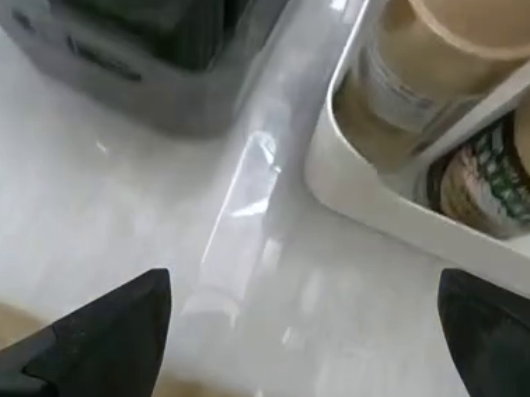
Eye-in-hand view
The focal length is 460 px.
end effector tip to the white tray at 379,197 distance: 108 mm.
